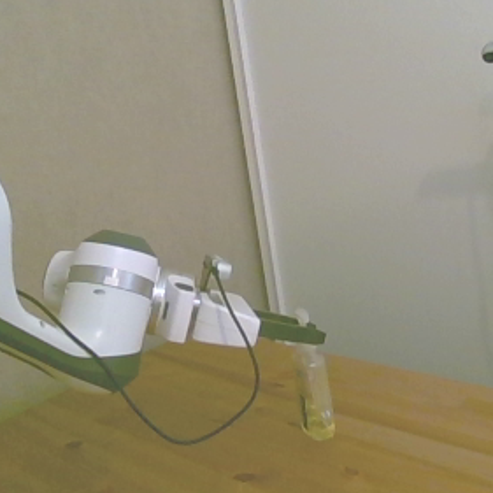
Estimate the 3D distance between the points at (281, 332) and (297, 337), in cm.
2.3
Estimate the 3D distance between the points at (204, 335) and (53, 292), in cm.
18.9
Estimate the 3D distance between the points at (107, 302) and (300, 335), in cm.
26.3
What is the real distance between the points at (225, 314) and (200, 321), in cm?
3.0
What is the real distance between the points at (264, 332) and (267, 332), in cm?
0.5
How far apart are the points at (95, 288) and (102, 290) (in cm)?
0.8
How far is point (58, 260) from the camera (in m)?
0.826
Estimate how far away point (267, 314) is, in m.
0.938
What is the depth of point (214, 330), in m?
0.806
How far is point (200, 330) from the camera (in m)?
0.807
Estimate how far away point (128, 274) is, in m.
0.753
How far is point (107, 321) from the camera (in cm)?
73.4
